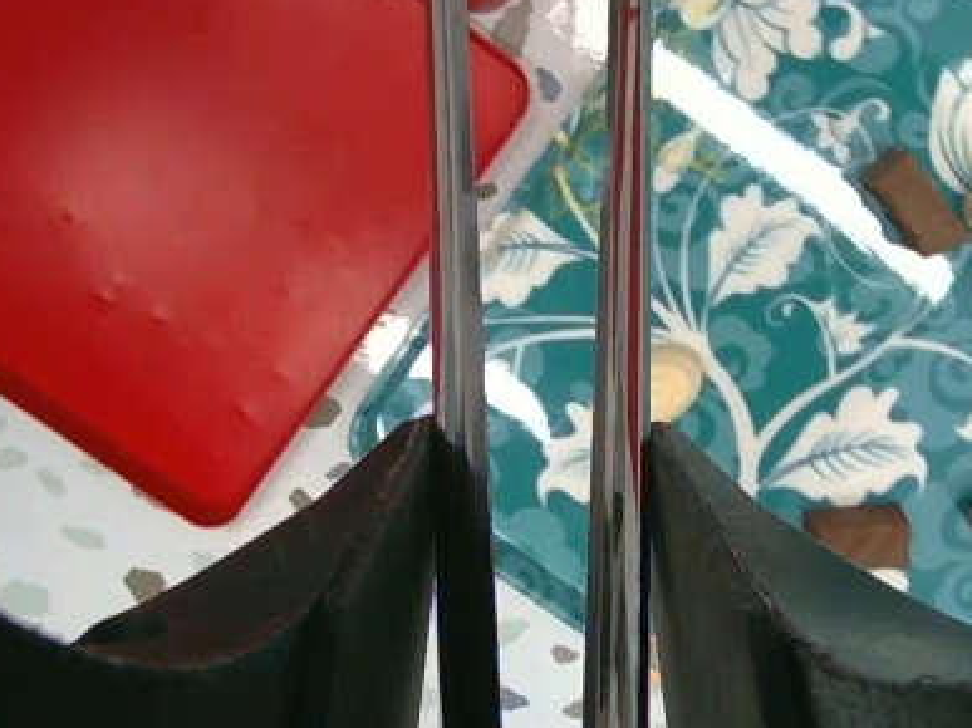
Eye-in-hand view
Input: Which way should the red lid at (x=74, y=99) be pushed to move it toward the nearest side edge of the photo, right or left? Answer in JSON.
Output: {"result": "left"}
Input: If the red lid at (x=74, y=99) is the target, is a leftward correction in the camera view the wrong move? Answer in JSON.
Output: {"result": "no"}
